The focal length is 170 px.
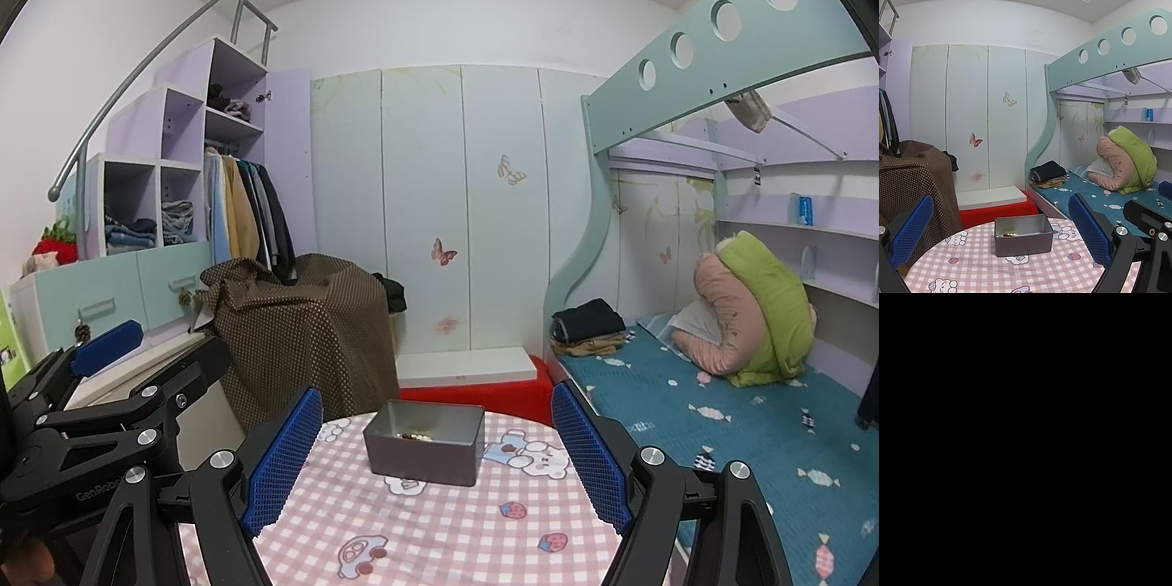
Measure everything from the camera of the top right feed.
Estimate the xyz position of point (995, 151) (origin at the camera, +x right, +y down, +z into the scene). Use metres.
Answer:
(-0.299, 0.051, 1.657)

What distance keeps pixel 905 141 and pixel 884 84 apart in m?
0.599

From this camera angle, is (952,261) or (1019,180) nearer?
(952,261)

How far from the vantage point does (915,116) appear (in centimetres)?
132.3

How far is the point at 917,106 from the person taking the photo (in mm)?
1320

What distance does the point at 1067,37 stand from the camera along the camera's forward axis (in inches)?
73.41

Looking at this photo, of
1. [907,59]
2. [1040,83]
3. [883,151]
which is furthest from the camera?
[1040,83]

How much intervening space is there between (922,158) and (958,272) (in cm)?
78.2

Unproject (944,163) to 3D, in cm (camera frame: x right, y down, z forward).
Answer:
(-53.4, 11.3, 103.8)

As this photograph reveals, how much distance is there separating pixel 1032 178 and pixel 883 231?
1.622 m

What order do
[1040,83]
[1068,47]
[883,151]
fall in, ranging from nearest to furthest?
[883,151] → [1040,83] → [1068,47]

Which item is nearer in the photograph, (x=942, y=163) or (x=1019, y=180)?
(x=942, y=163)

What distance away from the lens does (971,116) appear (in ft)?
5.035

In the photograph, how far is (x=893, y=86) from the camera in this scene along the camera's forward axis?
112.5cm

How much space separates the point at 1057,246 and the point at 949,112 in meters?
1.442

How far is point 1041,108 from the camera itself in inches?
70.25

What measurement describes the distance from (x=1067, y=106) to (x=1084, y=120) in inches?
12.29

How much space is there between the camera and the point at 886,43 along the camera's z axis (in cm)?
99.4

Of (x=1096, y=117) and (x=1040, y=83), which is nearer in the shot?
(x=1040, y=83)

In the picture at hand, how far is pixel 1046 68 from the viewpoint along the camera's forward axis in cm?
172.9

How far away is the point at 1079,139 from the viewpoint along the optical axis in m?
2.007

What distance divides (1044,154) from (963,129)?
2.934ft

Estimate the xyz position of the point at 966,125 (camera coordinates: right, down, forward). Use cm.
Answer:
(-55.2, -20.4, 152.4)
